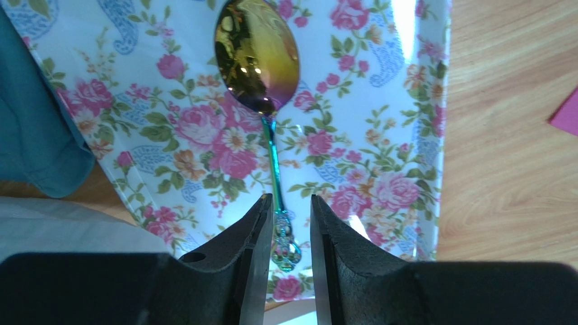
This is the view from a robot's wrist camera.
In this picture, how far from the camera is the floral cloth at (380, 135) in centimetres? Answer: approx. 18.6 centimeters
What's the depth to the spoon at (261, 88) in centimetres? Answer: approx. 14.6 centimeters
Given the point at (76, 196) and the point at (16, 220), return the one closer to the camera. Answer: the point at (16, 220)
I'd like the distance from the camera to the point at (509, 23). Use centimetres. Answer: approx. 15.3 centimeters
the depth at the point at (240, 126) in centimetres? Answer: approx. 18.5 centimeters
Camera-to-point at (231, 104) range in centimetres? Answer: approx. 17.8 centimeters
